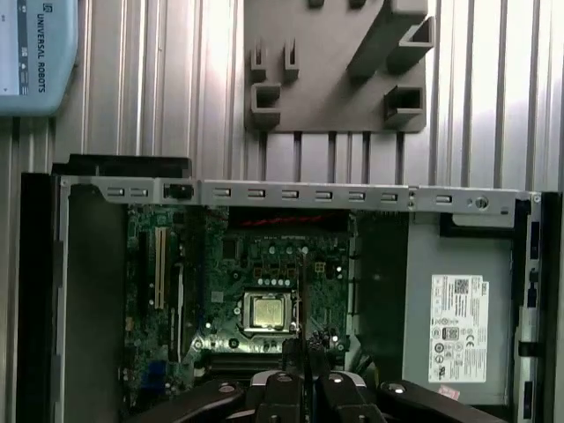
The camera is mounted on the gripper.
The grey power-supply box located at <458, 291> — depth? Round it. 10 inches
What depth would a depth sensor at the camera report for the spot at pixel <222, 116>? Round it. 16 inches
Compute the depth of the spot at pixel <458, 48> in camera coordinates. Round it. 16 inches
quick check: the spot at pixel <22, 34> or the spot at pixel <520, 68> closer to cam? The spot at pixel <22, 34>
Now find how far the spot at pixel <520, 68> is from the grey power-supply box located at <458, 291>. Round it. 13 inches
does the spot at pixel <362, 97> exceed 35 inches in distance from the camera Nope
